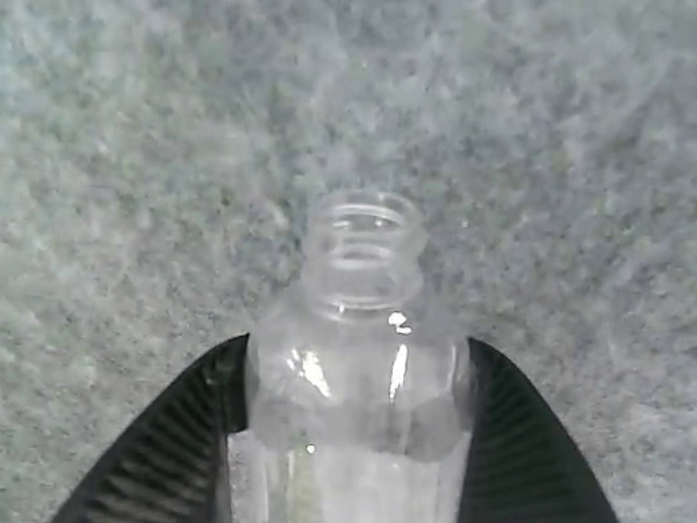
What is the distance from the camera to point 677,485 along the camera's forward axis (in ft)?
0.49

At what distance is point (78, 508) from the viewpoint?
0.269 ft

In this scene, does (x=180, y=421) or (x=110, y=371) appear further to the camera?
(x=110, y=371)

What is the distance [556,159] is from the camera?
0.12m

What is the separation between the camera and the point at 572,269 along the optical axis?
12.6cm

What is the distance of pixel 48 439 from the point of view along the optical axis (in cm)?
16.9

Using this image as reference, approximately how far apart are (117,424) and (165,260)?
2.11 inches

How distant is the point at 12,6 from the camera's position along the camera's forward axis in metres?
0.12

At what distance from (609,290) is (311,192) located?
0.214 ft

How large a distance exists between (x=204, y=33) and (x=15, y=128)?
0.05 meters

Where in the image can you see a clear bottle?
(358, 429)

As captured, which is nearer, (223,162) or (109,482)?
(109,482)

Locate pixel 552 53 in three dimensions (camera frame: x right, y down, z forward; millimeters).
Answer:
(36, -37, 107)

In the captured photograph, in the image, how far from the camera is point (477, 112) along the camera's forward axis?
113 mm

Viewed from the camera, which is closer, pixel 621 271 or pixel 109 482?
pixel 109 482

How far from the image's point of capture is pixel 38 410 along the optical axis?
16.4cm

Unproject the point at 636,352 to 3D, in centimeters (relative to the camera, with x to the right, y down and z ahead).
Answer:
(6.3, 2.0, 13.3)
